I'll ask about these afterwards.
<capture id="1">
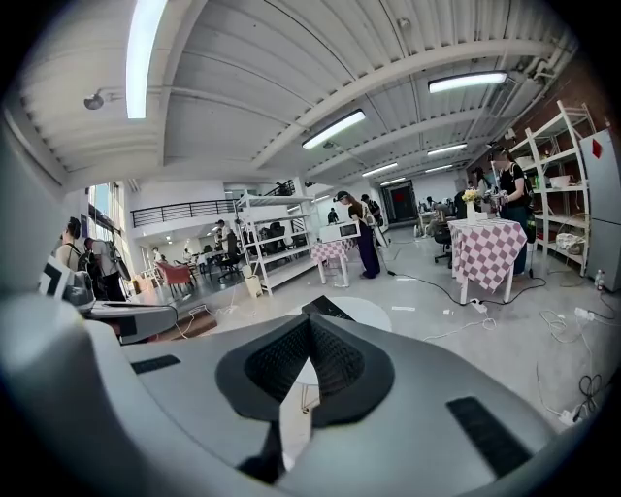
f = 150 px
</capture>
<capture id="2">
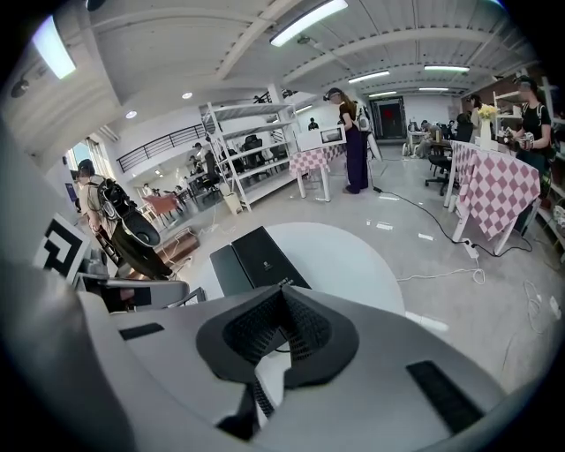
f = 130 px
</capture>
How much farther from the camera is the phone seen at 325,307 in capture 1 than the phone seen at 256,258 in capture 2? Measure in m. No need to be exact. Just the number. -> 0.3
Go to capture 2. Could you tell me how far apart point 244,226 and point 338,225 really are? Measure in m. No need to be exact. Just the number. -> 1.3
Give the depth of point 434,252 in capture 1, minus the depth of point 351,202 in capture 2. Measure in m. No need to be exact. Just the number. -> 1.0
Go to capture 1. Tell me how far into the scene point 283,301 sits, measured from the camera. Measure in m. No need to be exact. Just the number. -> 2.3
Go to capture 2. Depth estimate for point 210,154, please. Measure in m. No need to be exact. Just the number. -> 3.0
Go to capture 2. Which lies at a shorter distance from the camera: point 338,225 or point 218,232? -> point 338,225
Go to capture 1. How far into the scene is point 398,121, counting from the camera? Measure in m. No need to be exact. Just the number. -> 2.3
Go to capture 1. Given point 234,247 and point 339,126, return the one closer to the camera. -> point 339,126
